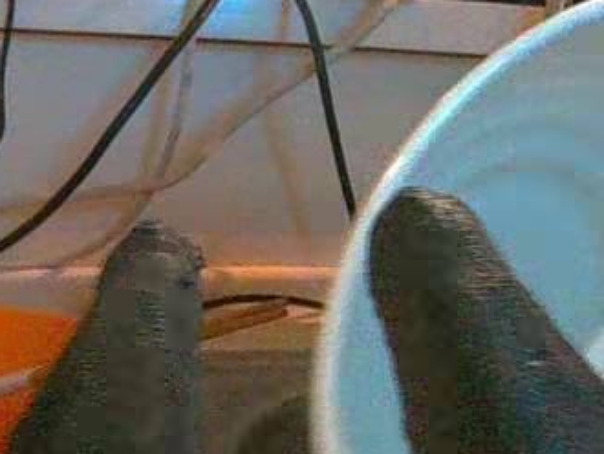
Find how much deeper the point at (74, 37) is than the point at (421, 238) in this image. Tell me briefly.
That's about 35.7cm.
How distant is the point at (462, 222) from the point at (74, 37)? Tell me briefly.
About 40.8cm.
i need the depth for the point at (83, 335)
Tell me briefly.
Roughly 7.2cm.
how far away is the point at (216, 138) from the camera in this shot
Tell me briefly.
Somewhere near 48.7cm.
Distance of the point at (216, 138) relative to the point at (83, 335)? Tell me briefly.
42.2cm
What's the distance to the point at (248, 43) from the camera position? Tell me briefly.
47.7cm.
